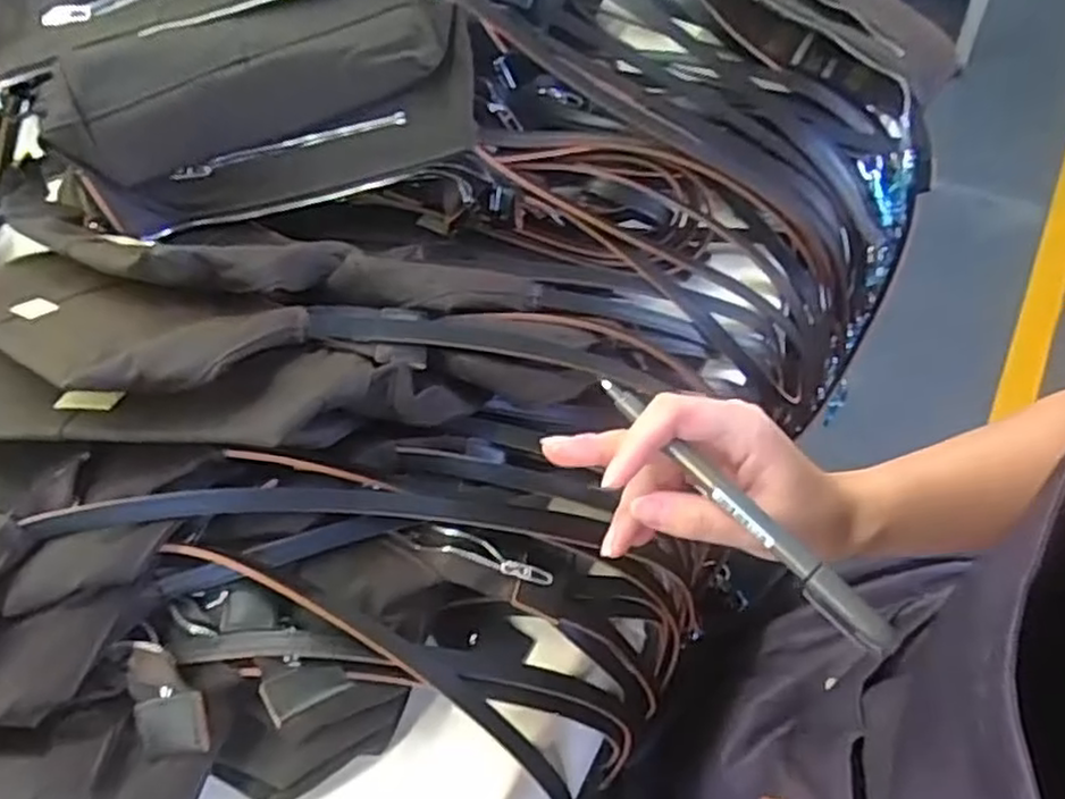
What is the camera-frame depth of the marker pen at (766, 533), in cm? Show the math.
Edges: (605, 380), (890, 652)
Actual size across the line of sight ≈ 16.5 cm
Size in the image = √((890 - 605)² + (652 - 380)²) = 394 px
Focal length ≈ 780 px
Depth = focal length × actual size / size in the image = 780 × 16.5 / 394 = 32.7 cm
